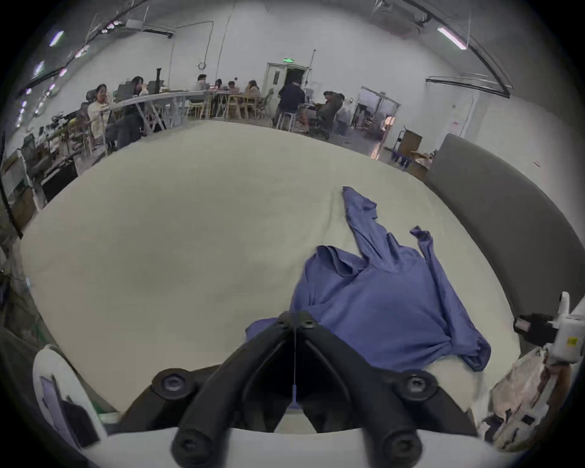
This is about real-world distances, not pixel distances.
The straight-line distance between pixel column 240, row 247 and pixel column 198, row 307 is 12.7 centimetres.
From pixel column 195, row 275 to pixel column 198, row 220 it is 13.3 centimetres.
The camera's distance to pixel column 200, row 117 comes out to 351.6 centimetres.
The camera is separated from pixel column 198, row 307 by 20.9 centimetres.
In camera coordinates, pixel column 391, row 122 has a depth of 535.6 centimetres.
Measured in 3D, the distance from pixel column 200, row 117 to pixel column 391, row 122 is 678.9 centimetres.
